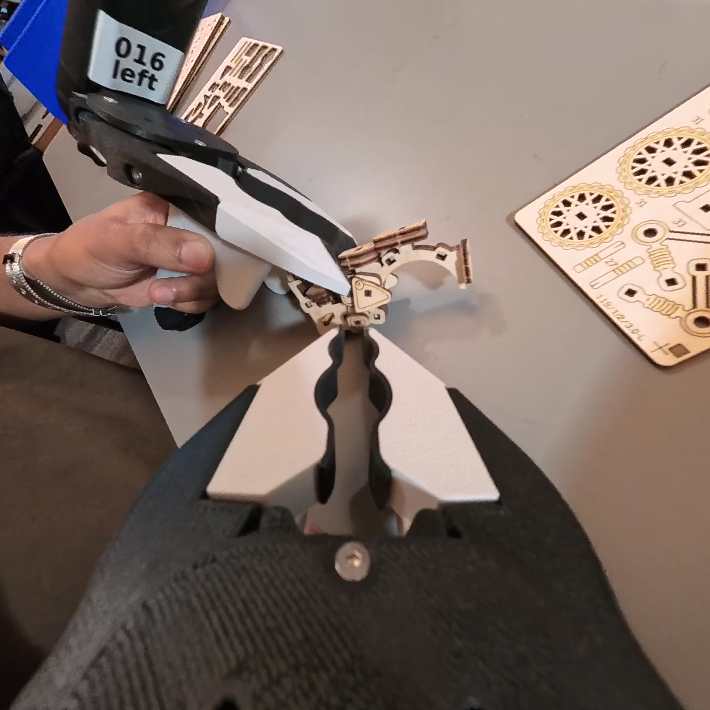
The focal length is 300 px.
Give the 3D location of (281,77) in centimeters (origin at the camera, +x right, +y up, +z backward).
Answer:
(-6.9, 26.0, -27.9)

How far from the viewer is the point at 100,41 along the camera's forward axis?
0.448 ft

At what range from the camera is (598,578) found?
52mm

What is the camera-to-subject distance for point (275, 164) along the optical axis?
0.811ft

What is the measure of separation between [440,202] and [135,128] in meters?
0.15

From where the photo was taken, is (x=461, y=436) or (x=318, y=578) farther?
(x=461, y=436)

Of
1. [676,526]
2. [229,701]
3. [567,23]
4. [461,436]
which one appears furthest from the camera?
[567,23]

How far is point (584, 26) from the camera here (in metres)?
0.16

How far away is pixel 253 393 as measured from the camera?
0.299 feet

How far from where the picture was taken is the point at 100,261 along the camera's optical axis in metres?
0.17

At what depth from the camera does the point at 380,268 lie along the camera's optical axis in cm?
13.8

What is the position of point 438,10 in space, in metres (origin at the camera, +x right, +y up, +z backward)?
(0.060, 0.247, -0.213)

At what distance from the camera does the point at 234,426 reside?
8.0 cm

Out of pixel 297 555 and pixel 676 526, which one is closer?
pixel 297 555

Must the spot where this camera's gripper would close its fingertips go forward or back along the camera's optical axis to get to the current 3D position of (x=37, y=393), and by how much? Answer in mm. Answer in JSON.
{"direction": "forward", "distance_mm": 55}

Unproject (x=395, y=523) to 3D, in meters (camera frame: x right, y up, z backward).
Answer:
(0.019, -0.076, -0.135)

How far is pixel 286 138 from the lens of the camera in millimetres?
250

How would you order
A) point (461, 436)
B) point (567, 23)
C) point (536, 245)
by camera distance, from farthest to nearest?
1. point (567, 23)
2. point (536, 245)
3. point (461, 436)

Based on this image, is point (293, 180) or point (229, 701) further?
point (293, 180)

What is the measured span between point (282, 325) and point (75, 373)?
0.18 m

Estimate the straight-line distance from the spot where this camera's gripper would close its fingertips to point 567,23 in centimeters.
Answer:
20.8

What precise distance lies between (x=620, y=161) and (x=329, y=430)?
17.4 centimetres

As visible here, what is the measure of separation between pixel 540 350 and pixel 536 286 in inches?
1.21

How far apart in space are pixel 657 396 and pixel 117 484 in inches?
11.50

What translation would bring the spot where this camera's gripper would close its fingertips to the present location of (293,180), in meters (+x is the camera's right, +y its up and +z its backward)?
(-0.048, 0.121, -0.079)

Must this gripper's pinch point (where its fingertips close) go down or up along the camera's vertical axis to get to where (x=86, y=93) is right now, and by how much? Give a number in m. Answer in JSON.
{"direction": "up", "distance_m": 0.118}
